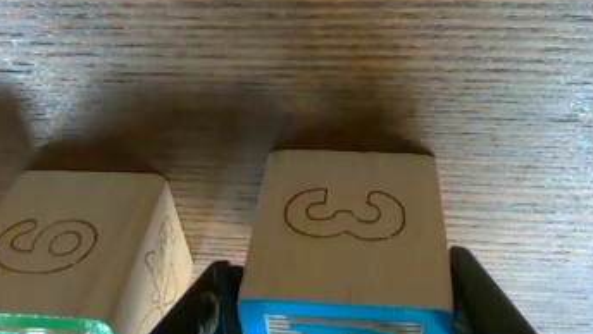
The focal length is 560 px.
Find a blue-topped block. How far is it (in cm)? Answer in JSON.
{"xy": [345, 290], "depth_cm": 7.5}
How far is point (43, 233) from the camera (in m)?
0.095
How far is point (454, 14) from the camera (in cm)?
8.1
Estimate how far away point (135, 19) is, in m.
0.086
